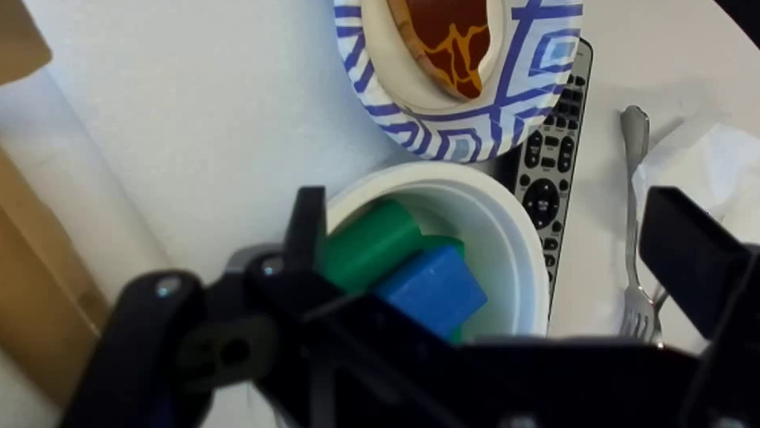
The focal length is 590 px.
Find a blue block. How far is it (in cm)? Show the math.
Location: (435, 290)
Endpoints: (406, 262), (467, 319)
Span in pixels = sqrt((467 - 406)^2 + (319 - 262)^2) = 83 px
Actual span: about 3.7 cm
Distance from the camera = focal length * actual span / span in pixels = 590 * 3.7 / 83 = 26.3 cm
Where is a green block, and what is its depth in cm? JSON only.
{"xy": [372, 245], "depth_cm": 27.1}
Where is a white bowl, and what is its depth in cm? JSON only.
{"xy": [512, 237], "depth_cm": 29.3}
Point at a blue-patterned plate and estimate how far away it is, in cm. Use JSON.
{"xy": [548, 5], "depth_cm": 32.8}
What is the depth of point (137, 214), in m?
0.245
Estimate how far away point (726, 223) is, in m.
0.494
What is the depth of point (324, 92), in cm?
28.0
